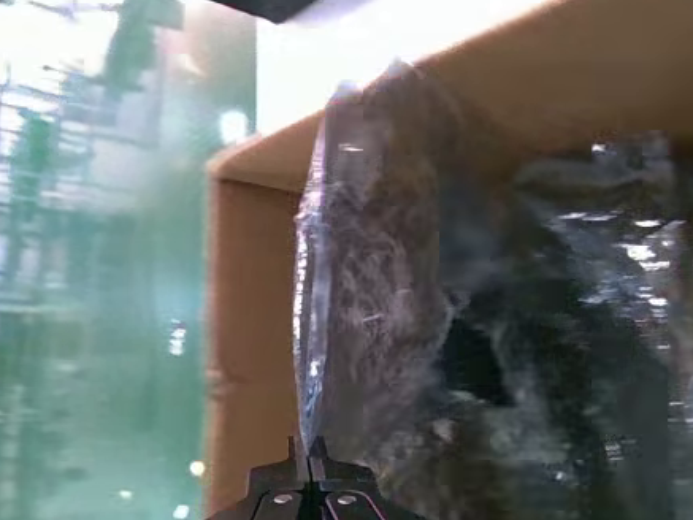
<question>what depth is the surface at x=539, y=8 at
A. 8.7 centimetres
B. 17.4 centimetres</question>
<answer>B</answer>
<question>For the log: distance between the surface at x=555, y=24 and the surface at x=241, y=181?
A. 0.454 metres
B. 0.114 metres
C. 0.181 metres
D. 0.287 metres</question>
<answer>C</answer>
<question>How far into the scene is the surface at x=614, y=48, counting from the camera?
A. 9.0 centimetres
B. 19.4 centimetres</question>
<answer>B</answer>
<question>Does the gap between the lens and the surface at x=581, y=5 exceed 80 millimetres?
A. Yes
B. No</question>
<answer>A</answer>
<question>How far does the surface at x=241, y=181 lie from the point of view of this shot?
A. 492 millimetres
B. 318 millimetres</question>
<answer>B</answer>
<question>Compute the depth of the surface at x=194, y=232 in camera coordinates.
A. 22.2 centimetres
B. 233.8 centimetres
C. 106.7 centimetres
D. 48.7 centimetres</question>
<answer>B</answer>
